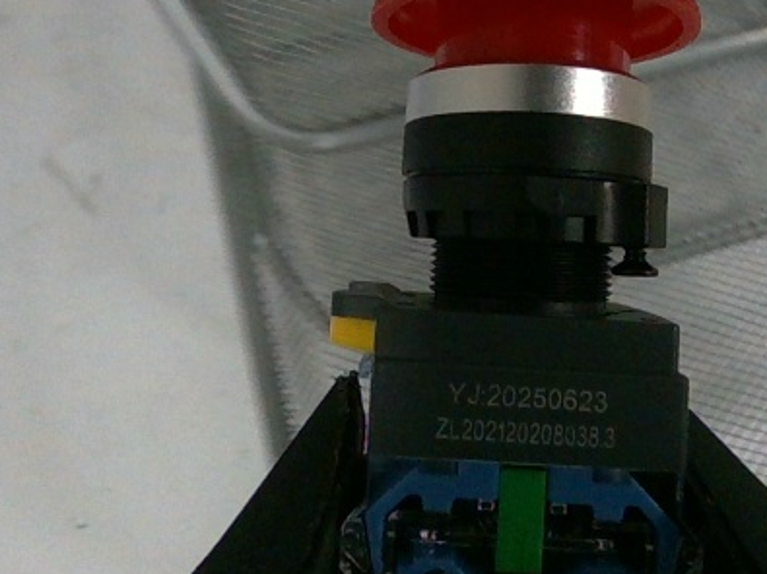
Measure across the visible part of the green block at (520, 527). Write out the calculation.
Real span ≈ 1.0 cm
Edge pixels: (518, 572), (524, 467)
Span in the image = √((524 − 518)² + (572 − 467)²) = 105 px
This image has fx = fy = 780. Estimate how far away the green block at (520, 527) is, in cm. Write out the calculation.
Distance = focal length × real span ÷ span in the image = 780 × 1.0 ÷ 105 = 7.4 cm
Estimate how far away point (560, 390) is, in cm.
7.5
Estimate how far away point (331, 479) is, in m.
0.08
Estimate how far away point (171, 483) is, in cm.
28.8
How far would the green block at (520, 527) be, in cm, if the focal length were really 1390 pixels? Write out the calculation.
Distance = focal length × real span ÷ span in the image = 1390 × 1.0 ÷ 105 = 13.2 cm
